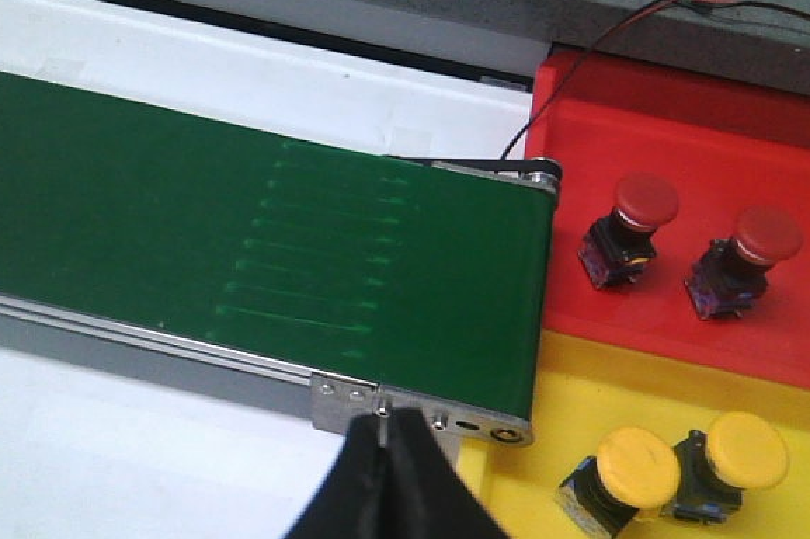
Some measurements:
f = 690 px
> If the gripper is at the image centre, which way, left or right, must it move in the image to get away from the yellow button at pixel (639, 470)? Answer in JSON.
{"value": "left"}
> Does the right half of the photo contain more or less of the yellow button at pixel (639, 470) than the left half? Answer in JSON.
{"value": "more"}
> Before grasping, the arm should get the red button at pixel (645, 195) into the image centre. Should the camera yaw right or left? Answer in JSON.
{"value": "right"}
